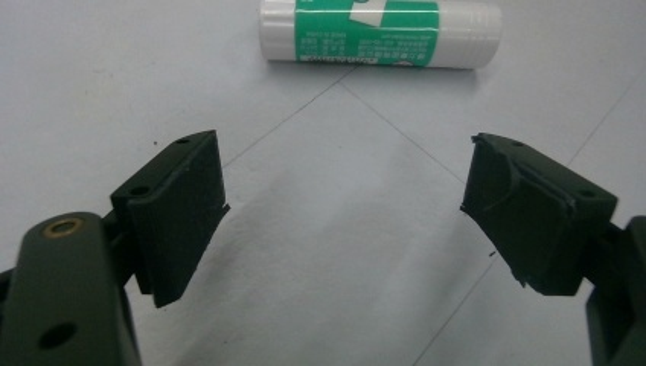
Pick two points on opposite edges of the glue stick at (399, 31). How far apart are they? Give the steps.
Actual span ≈ 9.5 cm
Endpoints: (259, 26), (501, 36)
Span in pixels = √((501 − 259)² + (36 − 26)²) = 242 px
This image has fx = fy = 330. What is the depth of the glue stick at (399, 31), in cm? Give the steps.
Depth = focal length × actual span / span in pixels = 330 × 9.5 / 242 = 13.0 cm
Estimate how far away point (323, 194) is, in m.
0.122
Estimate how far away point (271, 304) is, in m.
0.105
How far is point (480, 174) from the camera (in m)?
0.095
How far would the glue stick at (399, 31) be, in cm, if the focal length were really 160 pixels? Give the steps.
Depth = focal length × actual span / span in pixels = 160 × 9.5 / 242 = 6.3 cm
